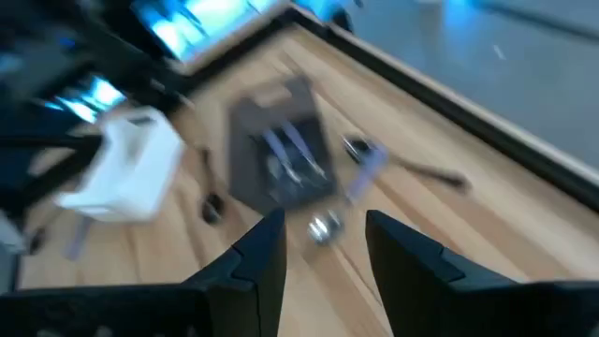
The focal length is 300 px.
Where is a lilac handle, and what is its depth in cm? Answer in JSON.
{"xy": [375, 162], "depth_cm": 42.6}
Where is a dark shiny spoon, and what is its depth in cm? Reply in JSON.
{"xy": [212, 204], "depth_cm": 48.6}
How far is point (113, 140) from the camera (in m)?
0.589
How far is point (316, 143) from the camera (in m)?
0.477
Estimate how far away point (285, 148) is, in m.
0.490
